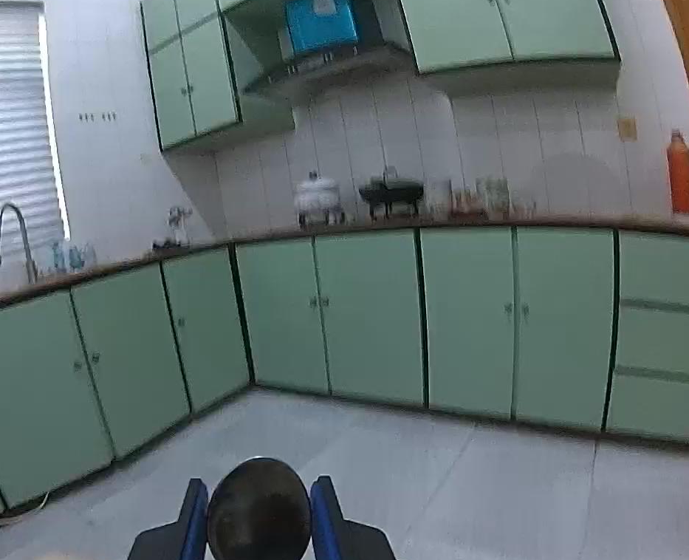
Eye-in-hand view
[INFO] less depth (pixel x=222, y=68 vs pixel x=164, y=470): pixel x=164, y=470
[INFO] distance between pixel x=164, y=470 and pixel x=114, y=130: 6.0 ft
[INFO] Distance (pixel x=222, y=68, pixel x=103, y=192): 2.9 ft
[INFO] 3D distance between pixel x=410, y=472 and pixel x=171, y=550: 4.9 ft
[INFO] pixel x=171, y=550 compared to pixel x=410, y=472, nearer: pixel x=171, y=550
[INFO] lens-to-pixel x=199, y=354 distance: 6.4 ft
